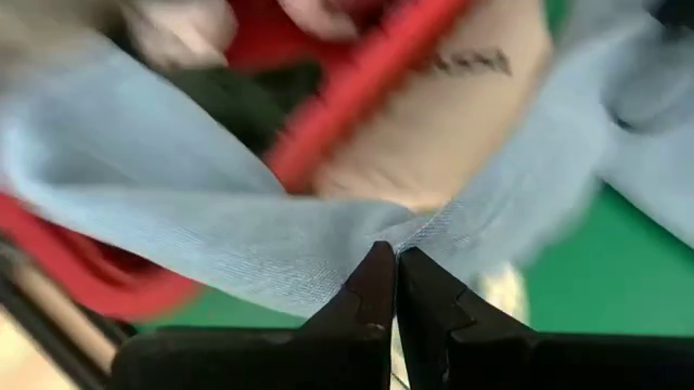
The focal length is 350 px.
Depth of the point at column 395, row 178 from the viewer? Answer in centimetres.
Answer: Close to 41.2 centimetres.
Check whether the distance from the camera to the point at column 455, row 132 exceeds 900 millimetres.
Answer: No
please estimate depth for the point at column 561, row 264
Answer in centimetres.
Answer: I'd estimate 39.4 centimetres.
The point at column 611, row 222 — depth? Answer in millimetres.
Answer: Estimated at 399 millimetres.
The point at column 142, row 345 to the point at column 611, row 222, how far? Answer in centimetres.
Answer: I'd say 48.5 centimetres.
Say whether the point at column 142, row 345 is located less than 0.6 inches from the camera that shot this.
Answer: No
